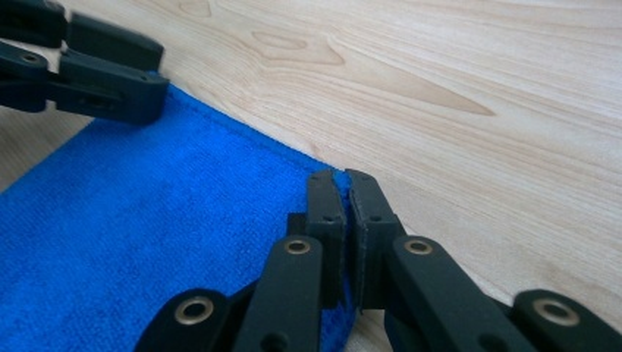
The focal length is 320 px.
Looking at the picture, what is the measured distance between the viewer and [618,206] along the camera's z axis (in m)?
0.10

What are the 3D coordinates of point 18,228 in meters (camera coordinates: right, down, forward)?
(-0.102, 0.018, 0.110)

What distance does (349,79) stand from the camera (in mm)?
152

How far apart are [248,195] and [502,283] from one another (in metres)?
0.08

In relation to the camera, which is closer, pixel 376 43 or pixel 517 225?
pixel 517 225

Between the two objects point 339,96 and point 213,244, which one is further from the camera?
point 339,96

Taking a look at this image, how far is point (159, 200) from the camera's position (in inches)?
4.24

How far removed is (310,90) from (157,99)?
0.07 m

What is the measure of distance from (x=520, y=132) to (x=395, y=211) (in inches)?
2.36

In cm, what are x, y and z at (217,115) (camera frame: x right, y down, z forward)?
(-4.1, -2.7, 14.0)

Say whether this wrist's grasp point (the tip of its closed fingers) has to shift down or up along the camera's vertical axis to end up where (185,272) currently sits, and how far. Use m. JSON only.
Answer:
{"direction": "down", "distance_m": 0.022}

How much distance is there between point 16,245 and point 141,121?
6.2 cm

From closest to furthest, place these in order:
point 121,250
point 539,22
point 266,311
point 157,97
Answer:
point 266,311, point 121,250, point 157,97, point 539,22

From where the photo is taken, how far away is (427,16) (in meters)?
0.17

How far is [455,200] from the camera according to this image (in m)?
0.11

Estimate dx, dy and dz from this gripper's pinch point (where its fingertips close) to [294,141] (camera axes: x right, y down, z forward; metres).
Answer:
(-0.016, -0.021, 0.027)

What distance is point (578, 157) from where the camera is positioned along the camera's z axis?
4.54 inches

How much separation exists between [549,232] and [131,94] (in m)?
0.16

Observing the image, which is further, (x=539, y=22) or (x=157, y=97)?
(x=539, y=22)

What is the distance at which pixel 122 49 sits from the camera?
0.15 meters

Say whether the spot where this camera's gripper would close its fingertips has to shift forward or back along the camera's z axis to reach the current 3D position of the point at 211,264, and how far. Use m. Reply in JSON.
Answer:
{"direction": "back", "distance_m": 0.020}

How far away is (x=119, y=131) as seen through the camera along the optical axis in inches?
5.73

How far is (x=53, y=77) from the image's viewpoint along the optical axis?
4.66 inches

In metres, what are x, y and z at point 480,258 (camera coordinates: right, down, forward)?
(0.055, 0.027, 0.103)

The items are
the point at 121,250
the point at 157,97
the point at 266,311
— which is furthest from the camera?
the point at 157,97

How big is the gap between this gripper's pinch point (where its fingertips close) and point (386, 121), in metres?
0.05

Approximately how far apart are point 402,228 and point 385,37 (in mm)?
122
